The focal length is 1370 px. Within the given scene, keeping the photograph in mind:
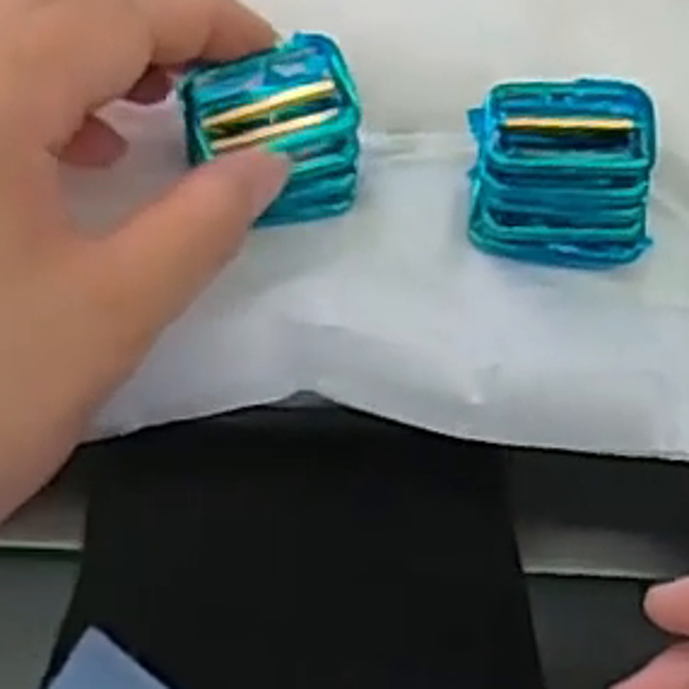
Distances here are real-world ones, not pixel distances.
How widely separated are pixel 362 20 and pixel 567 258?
3.68 inches

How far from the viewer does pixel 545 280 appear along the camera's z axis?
1.178 feet

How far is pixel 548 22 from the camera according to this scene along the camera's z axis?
39.6cm

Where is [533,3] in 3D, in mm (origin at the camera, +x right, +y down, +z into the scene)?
(56, -100, 397)

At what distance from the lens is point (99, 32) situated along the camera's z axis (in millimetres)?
306

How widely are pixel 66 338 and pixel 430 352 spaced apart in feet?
0.300

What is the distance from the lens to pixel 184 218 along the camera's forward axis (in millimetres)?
320

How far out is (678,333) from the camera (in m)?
0.347

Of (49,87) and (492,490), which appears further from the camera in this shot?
(492,490)

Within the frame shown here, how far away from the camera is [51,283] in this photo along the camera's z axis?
0.292 meters

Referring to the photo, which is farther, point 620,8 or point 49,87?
point 620,8

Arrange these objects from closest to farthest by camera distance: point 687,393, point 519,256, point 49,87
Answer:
point 49,87
point 687,393
point 519,256

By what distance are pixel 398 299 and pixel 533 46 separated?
0.322 ft

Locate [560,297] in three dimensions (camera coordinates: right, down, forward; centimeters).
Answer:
(5.6, -1.2, 35.4)

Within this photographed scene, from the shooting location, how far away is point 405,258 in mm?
359

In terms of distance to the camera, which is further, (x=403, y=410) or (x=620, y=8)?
(x=620, y=8)

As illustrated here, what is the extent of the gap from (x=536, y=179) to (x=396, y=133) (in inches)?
2.07

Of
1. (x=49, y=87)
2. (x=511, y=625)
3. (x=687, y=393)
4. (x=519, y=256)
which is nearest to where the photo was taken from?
(x=49, y=87)

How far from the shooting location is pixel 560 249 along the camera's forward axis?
362 millimetres

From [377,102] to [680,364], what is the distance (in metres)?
0.118

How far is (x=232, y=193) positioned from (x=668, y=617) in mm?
147

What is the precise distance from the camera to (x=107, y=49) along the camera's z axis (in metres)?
0.308

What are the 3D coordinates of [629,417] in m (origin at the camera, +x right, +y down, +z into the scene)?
(0.070, 0.018, 0.329)
